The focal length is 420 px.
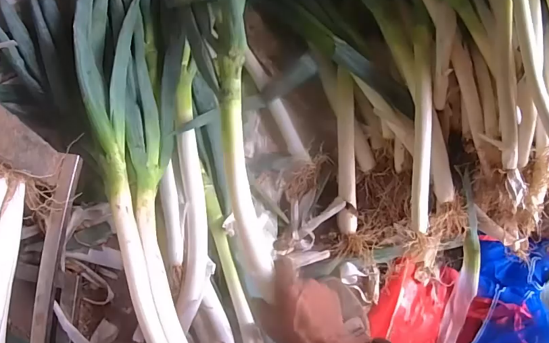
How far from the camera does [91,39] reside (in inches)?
23.43

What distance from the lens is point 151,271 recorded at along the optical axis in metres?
0.36

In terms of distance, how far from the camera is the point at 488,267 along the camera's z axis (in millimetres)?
639

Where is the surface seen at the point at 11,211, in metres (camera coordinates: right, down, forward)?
(-0.280, 0.028, 0.380)

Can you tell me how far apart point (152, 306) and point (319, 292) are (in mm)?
186

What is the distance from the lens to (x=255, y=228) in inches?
18.91

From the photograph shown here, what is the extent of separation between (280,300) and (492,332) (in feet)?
1.44

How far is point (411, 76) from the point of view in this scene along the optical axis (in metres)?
0.60

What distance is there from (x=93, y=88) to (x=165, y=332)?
364mm

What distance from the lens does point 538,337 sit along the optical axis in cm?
58.5

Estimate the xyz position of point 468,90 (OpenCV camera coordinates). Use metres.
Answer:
(0.285, -0.133, 0.569)

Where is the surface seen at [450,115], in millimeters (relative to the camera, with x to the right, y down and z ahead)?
(268, -96, 601)

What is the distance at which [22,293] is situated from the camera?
561mm

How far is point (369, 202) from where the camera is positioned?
0.67m

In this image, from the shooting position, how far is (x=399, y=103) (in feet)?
2.06

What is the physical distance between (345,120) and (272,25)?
0.23 metres
